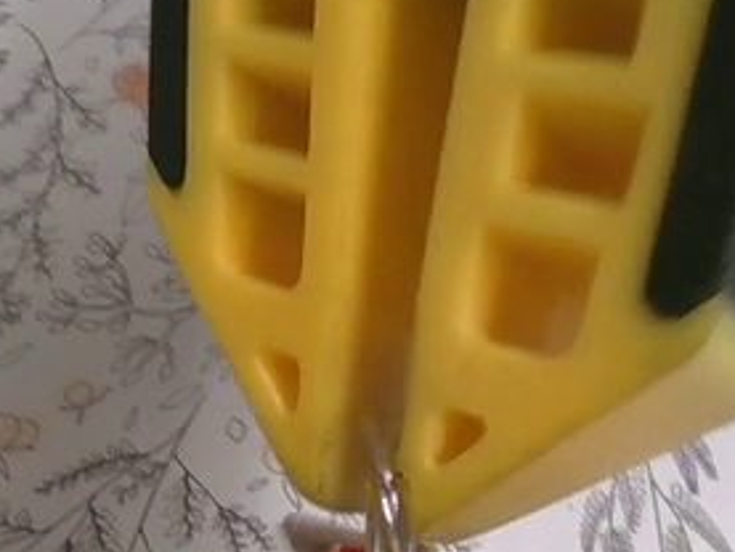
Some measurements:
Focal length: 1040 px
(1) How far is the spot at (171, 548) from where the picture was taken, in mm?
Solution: 233mm
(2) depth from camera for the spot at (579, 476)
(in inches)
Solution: 3.8in
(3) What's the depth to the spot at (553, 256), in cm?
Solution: 8.5cm
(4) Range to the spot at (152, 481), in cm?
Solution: 24.4cm
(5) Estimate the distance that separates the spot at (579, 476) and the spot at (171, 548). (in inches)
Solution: 6.2in
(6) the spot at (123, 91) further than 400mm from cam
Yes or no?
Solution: no
